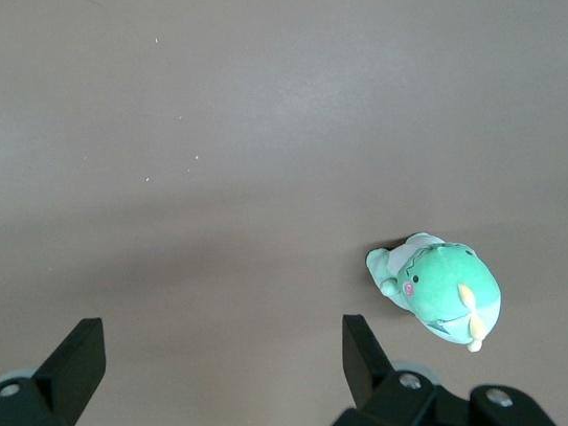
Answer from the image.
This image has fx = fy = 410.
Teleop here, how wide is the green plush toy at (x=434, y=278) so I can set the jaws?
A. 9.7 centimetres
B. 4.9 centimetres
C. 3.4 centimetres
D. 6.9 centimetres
A.
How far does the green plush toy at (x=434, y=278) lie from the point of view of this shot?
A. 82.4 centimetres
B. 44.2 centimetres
B.
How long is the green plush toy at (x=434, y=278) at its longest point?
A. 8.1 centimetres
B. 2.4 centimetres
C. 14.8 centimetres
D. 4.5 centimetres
C.
